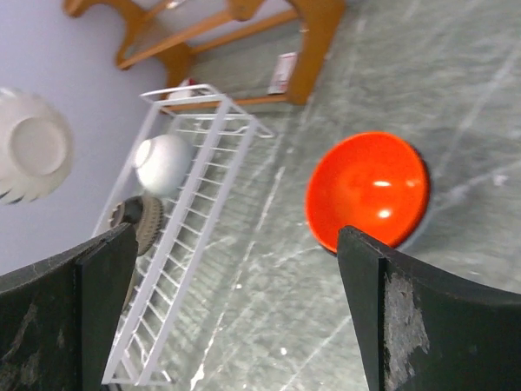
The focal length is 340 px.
To approach the orange-red bowl at <369, 184>, should a gripper at the image's centre head left or right in the picture? right
If this photo were mirrored side-to-side, on which side of centre would the orange-red bowl at <369, 184> be: right or left? left
